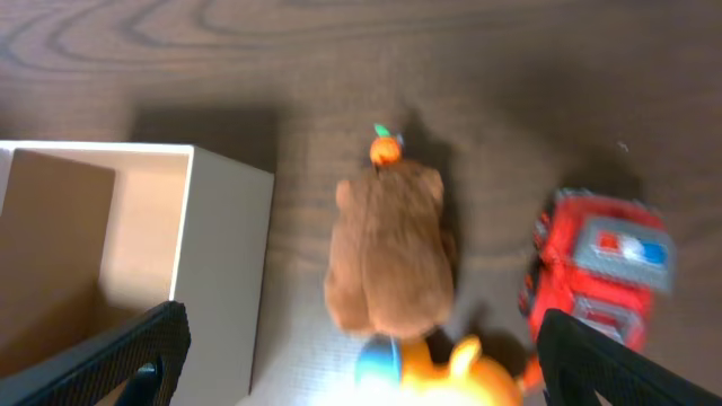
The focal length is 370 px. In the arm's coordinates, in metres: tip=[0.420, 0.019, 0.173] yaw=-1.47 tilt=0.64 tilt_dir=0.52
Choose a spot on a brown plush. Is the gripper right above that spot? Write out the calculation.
Brown plush: pixel (389, 287)
Going straight down, the gripper lands at: (419, 294)
Error right in the picture ≈ -0.016 m
Error up in the picture ≈ 0.005 m
Picture right, in the arm's axes = (cos(yaw), sin(yaw)) = (cos(-1.47), sin(-1.47)) = (0.101, -0.995)
Picture up, in the arm's axes = (-sin(yaw), cos(yaw)) = (0.995, 0.101)
Move = error right · picture right + error up · picture up = -0.016 · (0.101, -0.995) + 0.005 · (0.995, 0.101) = (0.003, 0.016) m
New position = tip + move = (0.420, 0.019) + (0.003, 0.016) = (0.423, 0.035) m
Length of the move = √(0.003² + 0.016²) = 0.016 m
Lined up (within 0.02 m)? 0.016 < 0.02, so yes
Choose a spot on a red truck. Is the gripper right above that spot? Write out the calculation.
Red truck: pixel (598, 274)
Going straight down, the gripper lands at: (419, 294)
Error right in the picture ≈ 0.091 m
Error up in the picture ≈ 0.013 m
Picture right, in the arm's axes = (cos(yaw), sin(yaw)) = (cos(-1.47), sin(-1.47)) = (0.101, -0.995)
Picture up, in the arm's axes = (-sin(yaw), cos(yaw)) = (0.995, 0.101)
Move = error right · picture right + error up · picture up = 0.091 · (0.101, -0.995) + 0.013 · (0.995, 0.101) = (0.022, -0.089) m
New position = tip + move = (0.420, 0.019) + (0.022, -0.089) = (0.442, -0.070) m
Length of the move = √(0.022² + (-0.089)²) = 0.092 m
Lined up (within 0.02 m)? 0.092 ≥ 0.02, so no
